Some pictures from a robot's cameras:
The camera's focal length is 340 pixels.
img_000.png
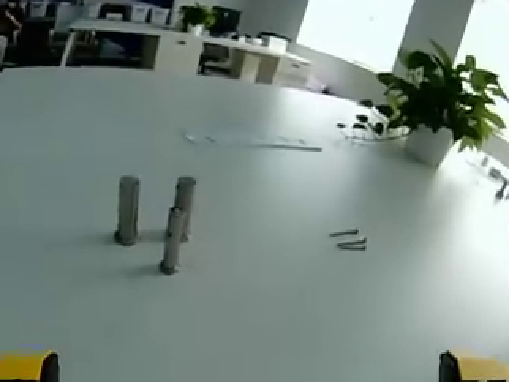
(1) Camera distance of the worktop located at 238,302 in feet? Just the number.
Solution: 0.9
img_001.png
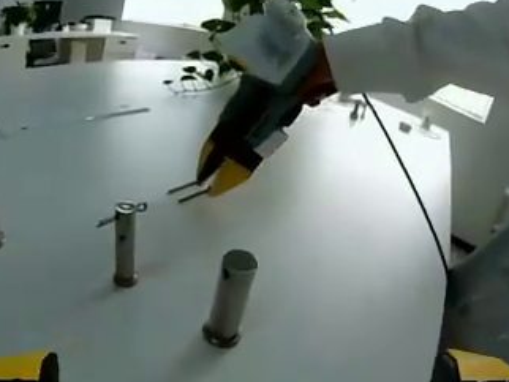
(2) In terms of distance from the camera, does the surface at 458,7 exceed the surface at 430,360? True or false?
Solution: True
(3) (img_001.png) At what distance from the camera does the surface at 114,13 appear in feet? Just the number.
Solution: 12.7
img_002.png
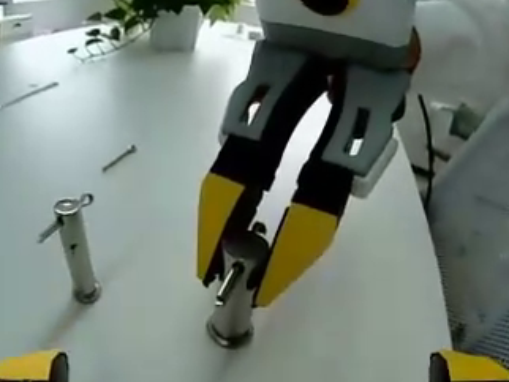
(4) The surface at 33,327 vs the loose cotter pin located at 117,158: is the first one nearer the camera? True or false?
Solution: True
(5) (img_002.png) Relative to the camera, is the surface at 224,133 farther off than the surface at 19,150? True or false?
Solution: False
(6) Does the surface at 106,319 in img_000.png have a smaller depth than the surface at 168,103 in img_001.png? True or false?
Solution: True
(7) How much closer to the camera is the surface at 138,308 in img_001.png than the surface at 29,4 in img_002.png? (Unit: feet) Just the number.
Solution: 8.4
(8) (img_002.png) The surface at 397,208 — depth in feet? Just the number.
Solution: 1.0
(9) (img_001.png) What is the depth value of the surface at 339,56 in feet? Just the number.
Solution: 1.0
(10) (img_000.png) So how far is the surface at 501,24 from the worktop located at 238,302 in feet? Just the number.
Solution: 9.6
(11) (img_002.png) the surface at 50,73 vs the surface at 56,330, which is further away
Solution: surface at 50,73
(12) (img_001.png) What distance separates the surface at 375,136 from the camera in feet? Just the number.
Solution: 3.0
